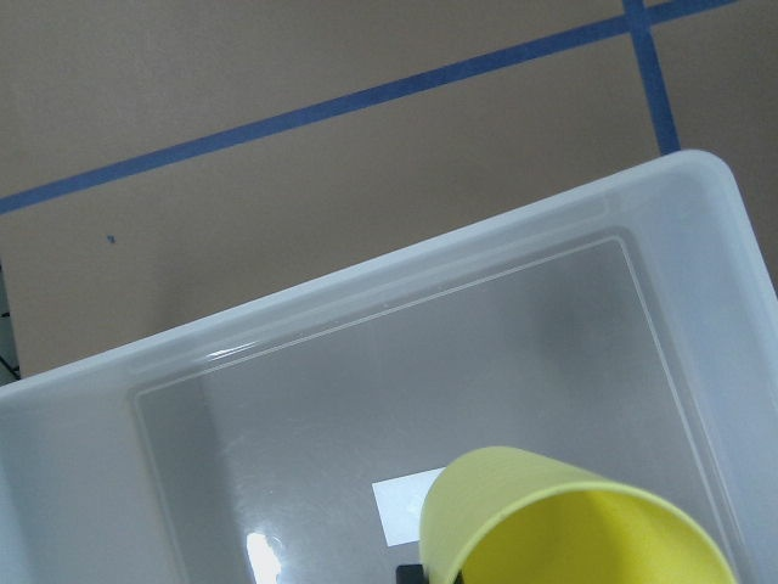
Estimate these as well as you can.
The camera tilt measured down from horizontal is 80°.
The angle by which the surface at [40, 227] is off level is 0°.
